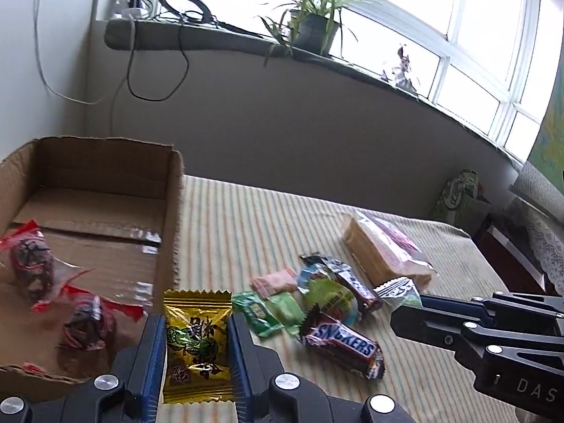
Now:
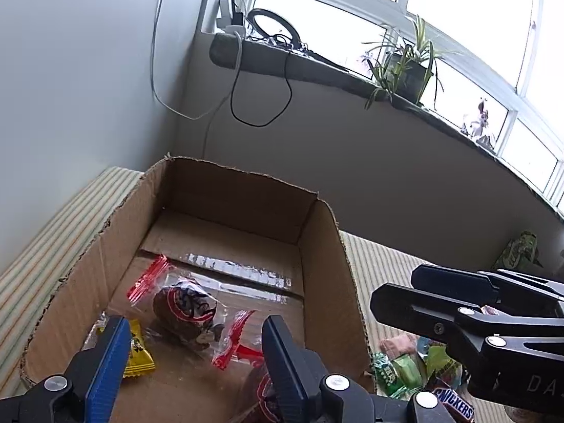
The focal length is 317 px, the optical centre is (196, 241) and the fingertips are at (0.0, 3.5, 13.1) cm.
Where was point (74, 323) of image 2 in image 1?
out of view
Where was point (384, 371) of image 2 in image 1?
[249, 309]
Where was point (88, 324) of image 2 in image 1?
out of view
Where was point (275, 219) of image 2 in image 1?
[138, 178]
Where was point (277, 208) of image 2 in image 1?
[138, 167]
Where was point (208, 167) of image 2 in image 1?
[69, 141]
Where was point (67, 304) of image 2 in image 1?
out of view
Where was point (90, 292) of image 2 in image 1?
out of view
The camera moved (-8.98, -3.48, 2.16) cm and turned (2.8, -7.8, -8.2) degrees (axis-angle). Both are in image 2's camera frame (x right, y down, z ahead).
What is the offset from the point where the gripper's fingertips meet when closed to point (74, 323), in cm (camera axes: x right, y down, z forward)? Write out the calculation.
Match in image 1: out of view, so can't triangulate
Depth ~ 16.9 cm
Right of the camera ~ -7.1 cm
Down from the camera ~ 4.7 cm
From the fingertips = (right, down, depth) - fingertips = (-7.1, 4.7, 16.9) - (0.0, 3.5, 13.1) = (-7.1, 1.2, 3.8) cm
Between the fingers? no
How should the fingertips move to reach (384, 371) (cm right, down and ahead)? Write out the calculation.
Match in image 1: (249, 309)
Lens distortion: too large to triangulate
Depth ~ 21.3 cm
Right of the camera ~ 15.6 cm
Down from the camera ~ 10.8 cm
From the fingertips = (right, down, depth) - fingertips = (15.6, 10.8, 21.3) - (0.0, 3.5, 13.1) = (15.6, 7.3, 8.2) cm
Between the fingers? no
